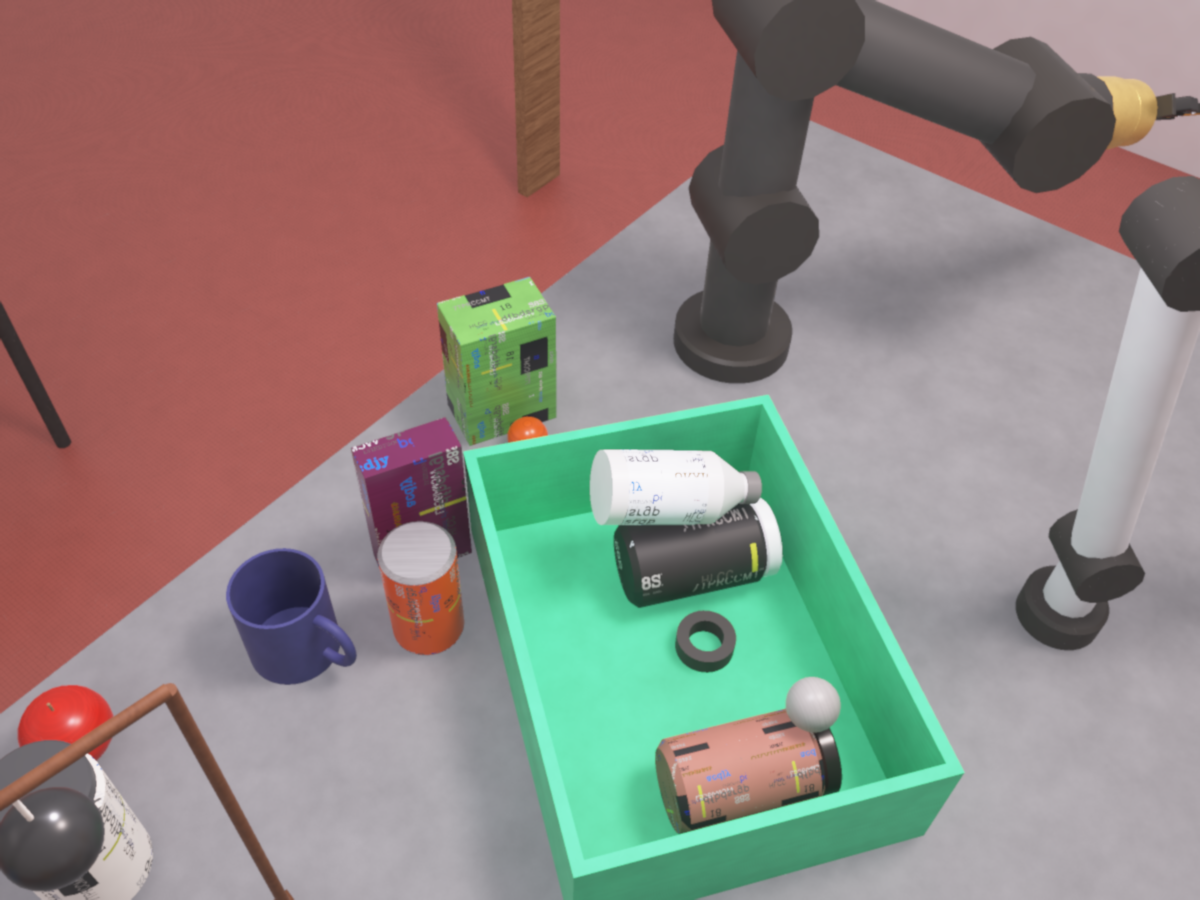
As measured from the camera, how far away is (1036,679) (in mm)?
1005

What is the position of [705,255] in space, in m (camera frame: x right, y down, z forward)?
(0.134, -0.246, 1.390)

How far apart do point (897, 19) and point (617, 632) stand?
1.990 ft

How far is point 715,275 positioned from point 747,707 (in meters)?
0.463

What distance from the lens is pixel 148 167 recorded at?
2.717 metres

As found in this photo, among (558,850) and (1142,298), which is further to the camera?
(558,850)

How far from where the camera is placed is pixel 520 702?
909 mm

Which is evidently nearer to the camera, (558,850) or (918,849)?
(558,850)

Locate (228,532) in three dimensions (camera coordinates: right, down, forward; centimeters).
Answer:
(-67.6, 15.0, 199.7)

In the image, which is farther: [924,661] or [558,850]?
[924,661]

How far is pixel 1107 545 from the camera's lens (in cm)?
92.2

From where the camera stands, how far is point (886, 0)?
3.064m

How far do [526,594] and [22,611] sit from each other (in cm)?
124.5

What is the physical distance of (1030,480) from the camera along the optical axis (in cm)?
116.1

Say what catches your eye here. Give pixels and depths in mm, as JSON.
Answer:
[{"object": "bottle", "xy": [667, 487], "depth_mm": 946}, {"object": "can", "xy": [422, 587], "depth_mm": 915}]

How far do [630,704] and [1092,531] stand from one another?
41.9 centimetres

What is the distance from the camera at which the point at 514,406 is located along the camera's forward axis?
3.787ft

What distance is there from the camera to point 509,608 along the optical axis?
89.7 centimetres
